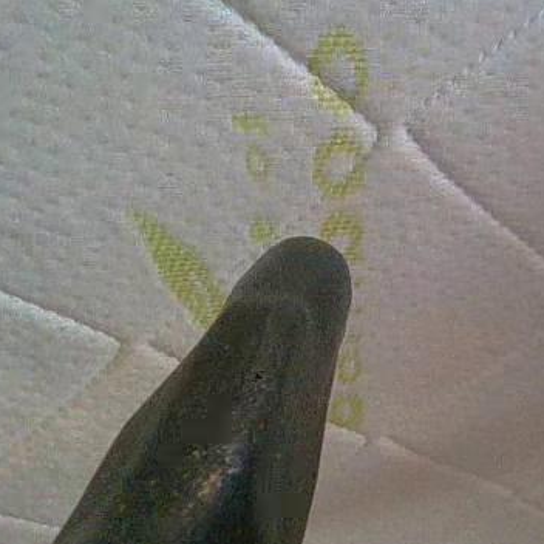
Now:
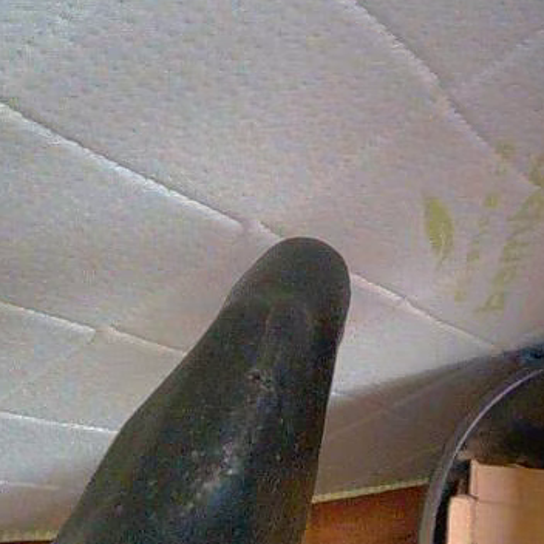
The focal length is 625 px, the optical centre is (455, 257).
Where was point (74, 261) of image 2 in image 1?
out of view
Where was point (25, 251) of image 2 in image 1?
out of view
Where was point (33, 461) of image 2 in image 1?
out of view
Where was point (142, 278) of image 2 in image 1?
out of view
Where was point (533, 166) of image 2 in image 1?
out of view
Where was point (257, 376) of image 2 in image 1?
on the gripper
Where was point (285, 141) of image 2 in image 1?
out of view
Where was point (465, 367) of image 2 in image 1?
out of view
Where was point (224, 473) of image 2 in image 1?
on the gripper
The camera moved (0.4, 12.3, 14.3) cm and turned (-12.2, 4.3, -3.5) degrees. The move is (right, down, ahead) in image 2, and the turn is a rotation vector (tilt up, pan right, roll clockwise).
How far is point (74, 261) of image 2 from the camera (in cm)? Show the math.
In image 1: out of view, so can't triangulate
Depth: about 24.5 cm
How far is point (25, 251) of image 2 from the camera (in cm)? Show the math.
In image 1: out of view, so can't triangulate
Depth: about 23.4 cm
